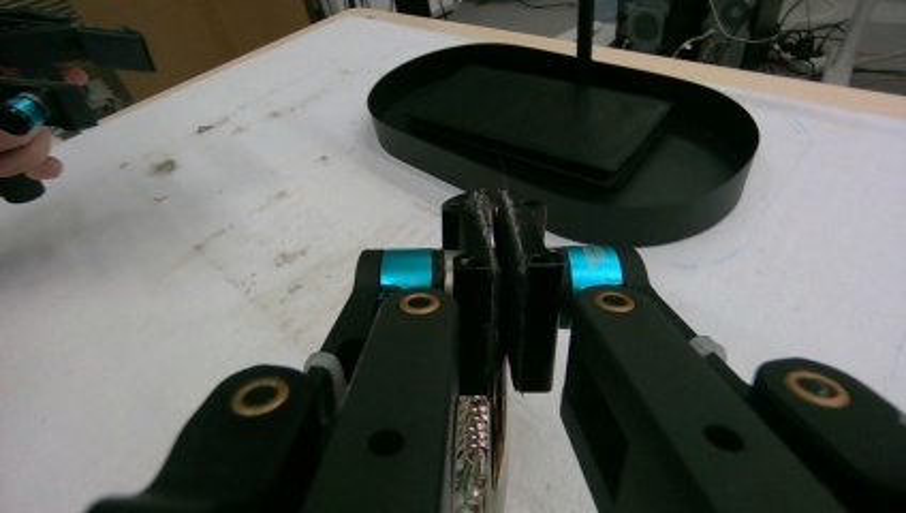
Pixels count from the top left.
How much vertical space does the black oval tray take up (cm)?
It stands 3.0 centimeters high.

